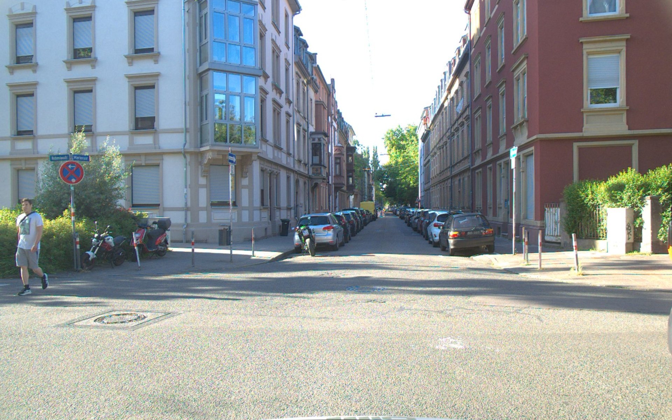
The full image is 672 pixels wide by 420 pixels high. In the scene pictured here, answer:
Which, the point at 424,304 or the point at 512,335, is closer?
the point at 512,335

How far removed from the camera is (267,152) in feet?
96.6

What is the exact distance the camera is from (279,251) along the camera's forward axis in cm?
2202

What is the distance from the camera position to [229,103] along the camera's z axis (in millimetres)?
24567

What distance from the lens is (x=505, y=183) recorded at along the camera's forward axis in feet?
92.1

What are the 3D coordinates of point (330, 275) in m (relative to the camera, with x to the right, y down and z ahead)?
(-0.27, 1.63, 13.93)

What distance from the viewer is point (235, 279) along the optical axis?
44.2 feet

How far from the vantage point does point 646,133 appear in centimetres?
2038

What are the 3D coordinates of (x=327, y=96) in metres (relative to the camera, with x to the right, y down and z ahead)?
(-1.54, -11.08, 59.69)

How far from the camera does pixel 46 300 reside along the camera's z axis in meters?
10.5

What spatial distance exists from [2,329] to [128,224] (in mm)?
10445

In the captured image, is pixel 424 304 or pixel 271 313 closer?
pixel 271 313

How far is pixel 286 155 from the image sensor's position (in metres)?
35.1

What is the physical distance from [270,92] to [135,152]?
823 cm

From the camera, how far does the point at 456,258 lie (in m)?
19.1

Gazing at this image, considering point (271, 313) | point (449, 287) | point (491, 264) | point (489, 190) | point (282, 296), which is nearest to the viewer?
point (271, 313)

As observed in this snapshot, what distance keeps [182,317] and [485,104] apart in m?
27.9

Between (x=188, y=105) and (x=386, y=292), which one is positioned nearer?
(x=386, y=292)

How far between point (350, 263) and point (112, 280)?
269 inches

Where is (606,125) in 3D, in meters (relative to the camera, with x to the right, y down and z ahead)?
(9.75, -2.86, 20.80)

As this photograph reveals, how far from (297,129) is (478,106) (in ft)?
40.8

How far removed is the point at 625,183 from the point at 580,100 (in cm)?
502

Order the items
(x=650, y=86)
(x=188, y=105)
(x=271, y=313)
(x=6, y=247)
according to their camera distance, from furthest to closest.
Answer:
1. (x=188, y=105)
2. (x=650, y=86)
3. (x=6, y=247)
4. (x=271, y=313)
